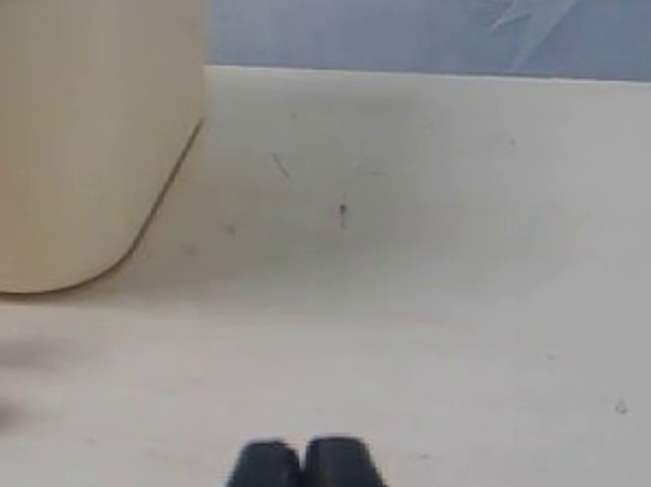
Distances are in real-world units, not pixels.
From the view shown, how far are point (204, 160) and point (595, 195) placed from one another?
0.682ft

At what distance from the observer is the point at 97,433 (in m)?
0.400

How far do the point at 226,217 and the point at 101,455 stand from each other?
17.3 centimetres

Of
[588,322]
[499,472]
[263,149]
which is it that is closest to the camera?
[499,472]

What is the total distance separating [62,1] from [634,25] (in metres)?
0.480

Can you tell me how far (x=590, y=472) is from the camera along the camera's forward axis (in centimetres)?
38.0

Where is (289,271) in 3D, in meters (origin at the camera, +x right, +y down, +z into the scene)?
(-0.017, 0.013, 0.492)

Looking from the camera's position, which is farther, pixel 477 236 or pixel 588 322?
pixel 477 236

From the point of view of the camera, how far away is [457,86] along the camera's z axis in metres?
0.665

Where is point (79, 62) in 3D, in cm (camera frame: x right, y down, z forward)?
(-9.7, -7.1, 42.2)

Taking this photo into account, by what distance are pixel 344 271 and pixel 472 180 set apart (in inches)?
4.29

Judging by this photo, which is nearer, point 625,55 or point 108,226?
point 108,226

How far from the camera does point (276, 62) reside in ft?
2.728

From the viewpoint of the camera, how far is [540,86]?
662 mm

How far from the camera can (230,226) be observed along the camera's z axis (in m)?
0.527

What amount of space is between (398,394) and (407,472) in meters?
0.043

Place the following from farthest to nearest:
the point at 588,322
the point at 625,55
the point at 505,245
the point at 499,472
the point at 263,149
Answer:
the point at 625,55
the point at 263,149
the point at 505,245
the point at 588,322
the point at 499,472

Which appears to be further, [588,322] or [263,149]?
[263,149]

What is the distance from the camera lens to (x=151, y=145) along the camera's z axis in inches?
20.24

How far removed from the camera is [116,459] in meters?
0.389

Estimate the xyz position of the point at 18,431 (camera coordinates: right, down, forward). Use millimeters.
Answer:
(-115, 70, 402)

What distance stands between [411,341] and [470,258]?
0.231 feet

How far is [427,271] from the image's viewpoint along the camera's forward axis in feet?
1.607
